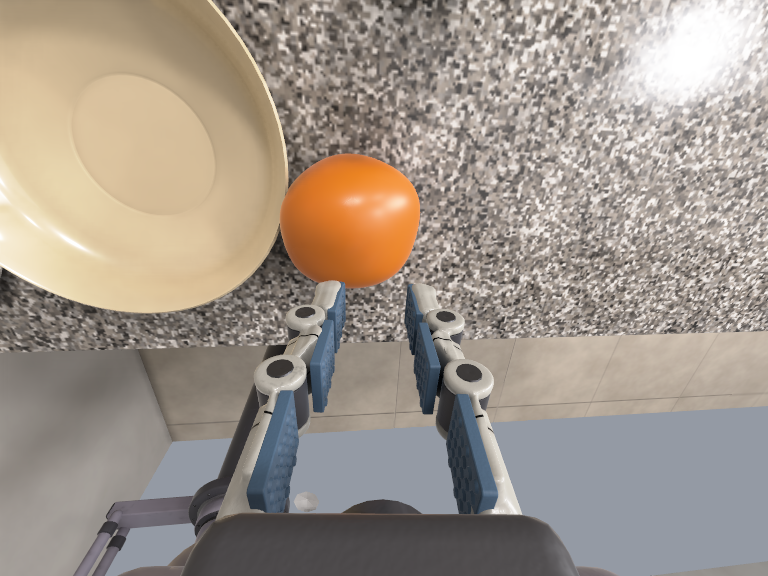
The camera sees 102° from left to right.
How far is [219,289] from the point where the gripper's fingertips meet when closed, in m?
0.20

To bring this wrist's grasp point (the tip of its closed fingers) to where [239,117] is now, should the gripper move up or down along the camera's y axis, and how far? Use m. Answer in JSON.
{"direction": "up", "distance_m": 0.157}

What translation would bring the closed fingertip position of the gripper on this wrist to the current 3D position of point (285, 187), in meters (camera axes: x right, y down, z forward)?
(-0.073, -0.093, 0.102)

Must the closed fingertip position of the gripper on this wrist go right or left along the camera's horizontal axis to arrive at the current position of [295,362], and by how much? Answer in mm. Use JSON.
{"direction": "left", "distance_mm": 23}

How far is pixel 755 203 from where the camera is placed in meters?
0.36

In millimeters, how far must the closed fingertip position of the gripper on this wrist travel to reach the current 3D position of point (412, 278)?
226

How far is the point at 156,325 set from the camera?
353 millimetres

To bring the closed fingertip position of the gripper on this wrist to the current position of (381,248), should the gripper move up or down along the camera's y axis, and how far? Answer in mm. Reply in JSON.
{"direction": "up", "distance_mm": 46}

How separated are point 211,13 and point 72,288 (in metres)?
0.24

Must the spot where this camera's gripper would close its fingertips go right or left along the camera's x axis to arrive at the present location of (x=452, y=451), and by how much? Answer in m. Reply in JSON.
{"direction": "right", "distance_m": 0.023}

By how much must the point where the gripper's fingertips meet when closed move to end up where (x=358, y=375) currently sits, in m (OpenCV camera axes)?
(-0.127, 0.435, 1.460)

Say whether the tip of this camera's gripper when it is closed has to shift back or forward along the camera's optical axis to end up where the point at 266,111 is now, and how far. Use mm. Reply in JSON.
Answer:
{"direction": "forward", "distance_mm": 90}

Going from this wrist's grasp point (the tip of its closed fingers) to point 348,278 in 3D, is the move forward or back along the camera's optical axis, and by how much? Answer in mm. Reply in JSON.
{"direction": "forward", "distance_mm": 118}

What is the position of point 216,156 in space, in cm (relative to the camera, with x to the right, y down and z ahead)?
(-15.0, -11.8, 27.8)

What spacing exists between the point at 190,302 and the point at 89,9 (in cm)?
22.1

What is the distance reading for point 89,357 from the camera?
113.8 centimetres

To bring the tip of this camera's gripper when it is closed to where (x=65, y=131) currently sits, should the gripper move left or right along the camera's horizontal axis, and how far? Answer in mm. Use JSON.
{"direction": "left", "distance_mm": 261}

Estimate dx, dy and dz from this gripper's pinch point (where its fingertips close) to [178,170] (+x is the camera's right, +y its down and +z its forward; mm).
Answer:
(-182, -122, 141)

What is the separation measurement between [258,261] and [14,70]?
8.67 inches

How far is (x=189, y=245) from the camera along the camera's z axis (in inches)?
11.86
